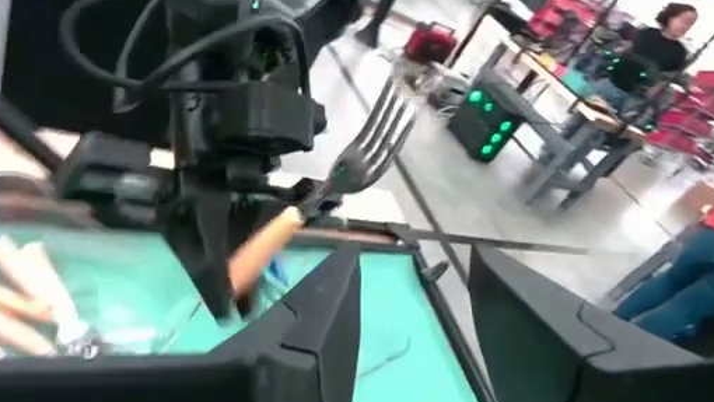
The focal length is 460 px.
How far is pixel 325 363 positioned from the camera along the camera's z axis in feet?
0.220

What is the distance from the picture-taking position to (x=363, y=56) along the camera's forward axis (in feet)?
13.506

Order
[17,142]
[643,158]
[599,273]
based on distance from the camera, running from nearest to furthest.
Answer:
[17,142]
[599,273]
[643,158]

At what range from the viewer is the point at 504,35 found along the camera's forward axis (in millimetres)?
3655

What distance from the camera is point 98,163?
231 millimetres

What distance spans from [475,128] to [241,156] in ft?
11.510

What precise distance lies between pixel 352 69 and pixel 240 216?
3.612 meters

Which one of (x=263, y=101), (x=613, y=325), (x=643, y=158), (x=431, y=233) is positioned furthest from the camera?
(x=643, y=158)

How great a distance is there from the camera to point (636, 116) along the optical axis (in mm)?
3284

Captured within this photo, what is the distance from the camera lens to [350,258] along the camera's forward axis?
0.312 ft

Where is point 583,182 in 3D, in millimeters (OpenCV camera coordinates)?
(1766, -143, 3510)

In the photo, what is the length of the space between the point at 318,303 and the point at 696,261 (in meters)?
2.491

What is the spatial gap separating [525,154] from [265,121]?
3958 millimetres

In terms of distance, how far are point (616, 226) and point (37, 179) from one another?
14.091 feet

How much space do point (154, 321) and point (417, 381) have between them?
36.8 cm

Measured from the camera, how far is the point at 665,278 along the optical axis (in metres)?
2.230

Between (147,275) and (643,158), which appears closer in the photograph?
(147,275)

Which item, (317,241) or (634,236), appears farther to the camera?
(634,236)

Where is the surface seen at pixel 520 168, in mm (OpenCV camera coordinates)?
(1398, -277, 3870)

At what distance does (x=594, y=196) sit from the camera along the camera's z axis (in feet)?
13.839

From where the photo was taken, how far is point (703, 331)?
2.138m

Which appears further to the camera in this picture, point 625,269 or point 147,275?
point 625,269

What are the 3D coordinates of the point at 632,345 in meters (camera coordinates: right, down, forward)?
(0.037, 0.019, 0.060)
